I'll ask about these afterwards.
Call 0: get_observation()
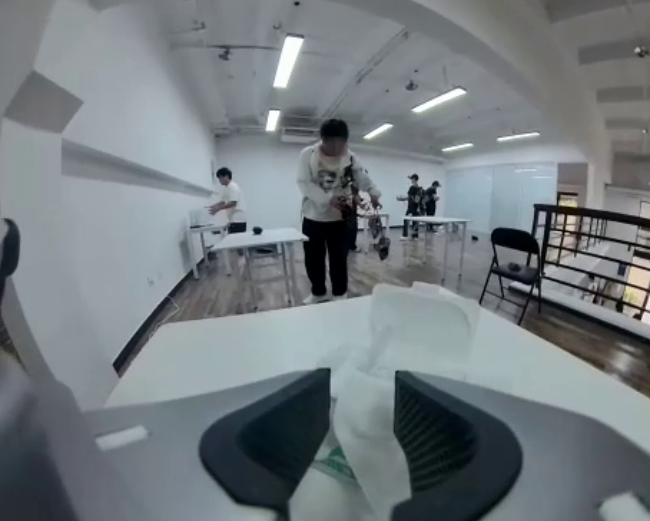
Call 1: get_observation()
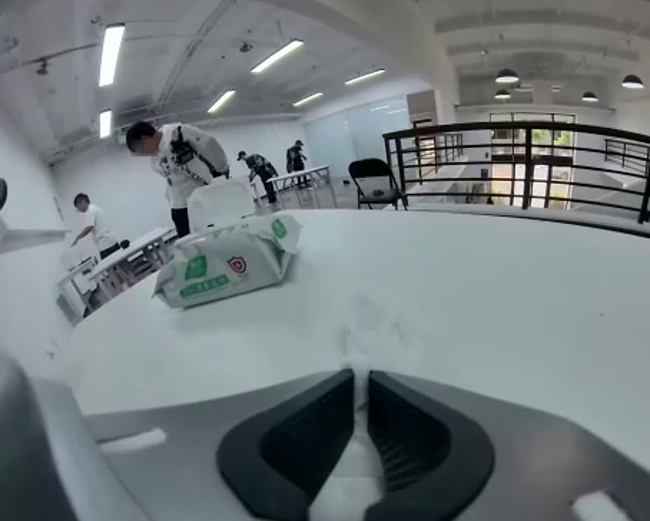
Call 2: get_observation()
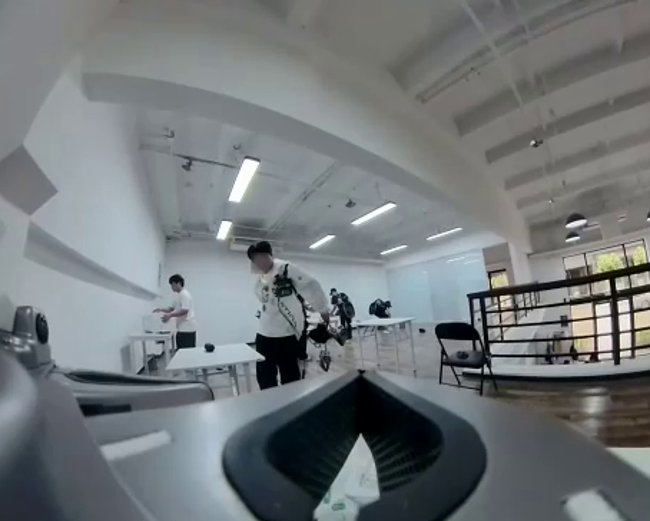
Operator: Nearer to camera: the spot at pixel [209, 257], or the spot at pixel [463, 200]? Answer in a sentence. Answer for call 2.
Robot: Comparing how far the spot at pixel [209, 257] and the spot at pixel [463, 200] are from the camera, the nearer is the spot at pixel [463, 200].
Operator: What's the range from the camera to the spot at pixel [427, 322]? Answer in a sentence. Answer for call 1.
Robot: In camera coordinates, the spot at pixel [427, 322] has a depth of 0.5 feet.
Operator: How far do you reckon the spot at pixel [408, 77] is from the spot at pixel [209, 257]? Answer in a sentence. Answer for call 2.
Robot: In the real scene, the spot at pixel [408, 77] and the spot at pixel [209, 257] are separated by 19.0 feet, point to point.
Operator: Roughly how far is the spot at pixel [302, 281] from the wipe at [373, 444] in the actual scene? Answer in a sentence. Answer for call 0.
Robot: Between the spot at pixel [302, 281] and the wipe at [373, 444], the distance is 8.7 feet.
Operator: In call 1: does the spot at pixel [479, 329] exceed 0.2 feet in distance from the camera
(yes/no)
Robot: yes
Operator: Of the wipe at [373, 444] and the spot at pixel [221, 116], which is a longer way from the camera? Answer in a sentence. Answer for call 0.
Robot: For the wipe at [373, 444] versus the spot at pixel [221, 116], the deeper object is the spot at pixel [221, 116].
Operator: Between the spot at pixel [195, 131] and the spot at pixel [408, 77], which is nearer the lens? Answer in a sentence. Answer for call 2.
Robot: Of the two, the spot at pixel [408, 77] and the spot at pixel [195, 131], the one nearest the camera is the spot at pixel [408, 77].
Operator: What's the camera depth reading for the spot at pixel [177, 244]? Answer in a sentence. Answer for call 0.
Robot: The distance between the camera and the spot at pixel [177, 244] comes out to 9.5 feet.
